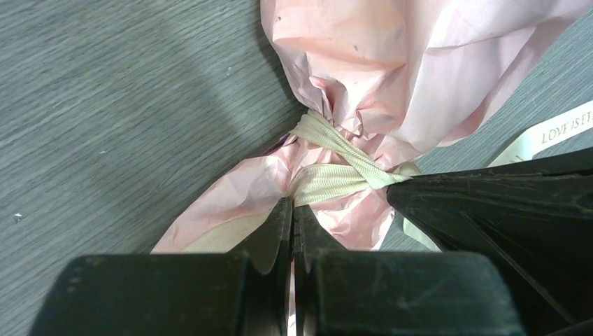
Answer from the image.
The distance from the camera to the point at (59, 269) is 144 mm.
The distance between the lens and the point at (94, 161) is 142 mm.
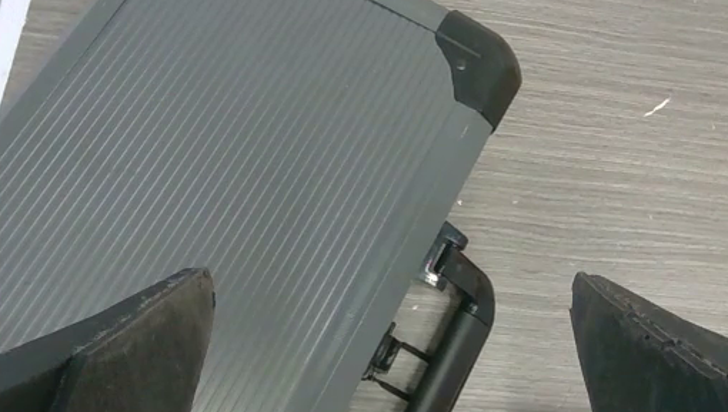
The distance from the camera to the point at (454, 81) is 301 mm.
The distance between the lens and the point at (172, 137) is 290 mm.
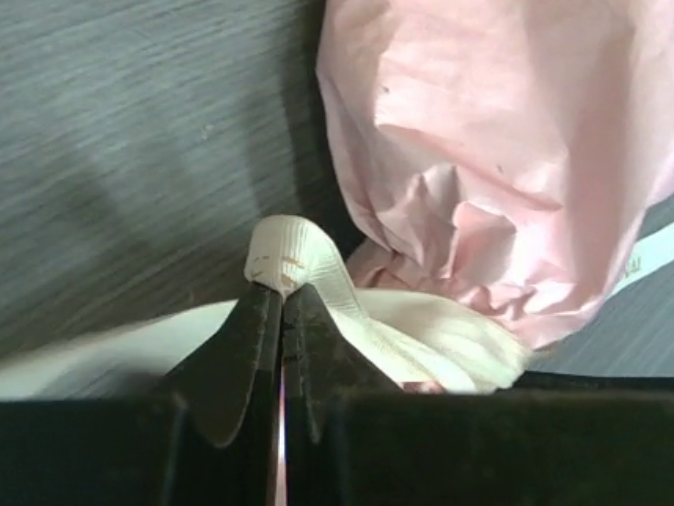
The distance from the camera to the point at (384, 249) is 211 mm.
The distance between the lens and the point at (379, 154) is 189 mm.
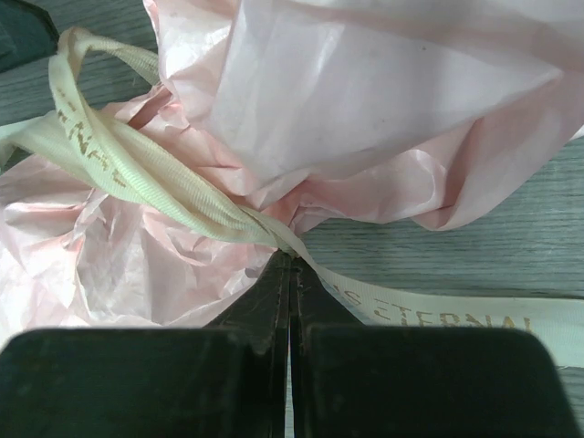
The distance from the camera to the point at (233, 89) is 91 mm.
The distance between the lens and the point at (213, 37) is 97 mm.
